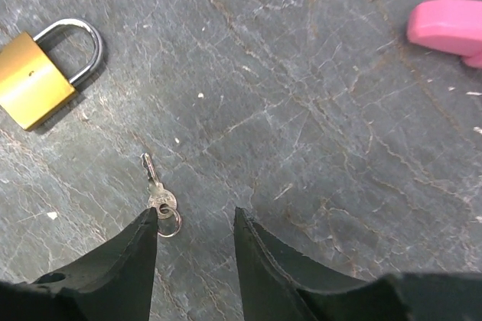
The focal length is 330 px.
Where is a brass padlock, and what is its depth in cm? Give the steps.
Position in the image: (25, 79)
Edges: (21, 33), (71, 98)
Size in pixels = sqrt((71 - 21)^2 + (98 - 33)^2) = 82 px
Actual size: about 3.8 cm
Depth = focal length * actual size / size in pixels = 330 * 3.8 / 82 = 15.3 cm
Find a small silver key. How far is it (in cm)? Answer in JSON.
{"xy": [157, 195], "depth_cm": 16.9}
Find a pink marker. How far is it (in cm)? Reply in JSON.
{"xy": [469, 30], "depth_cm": 15.0}
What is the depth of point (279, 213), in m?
0.172
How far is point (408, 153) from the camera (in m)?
0.175
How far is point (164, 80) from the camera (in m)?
0.168
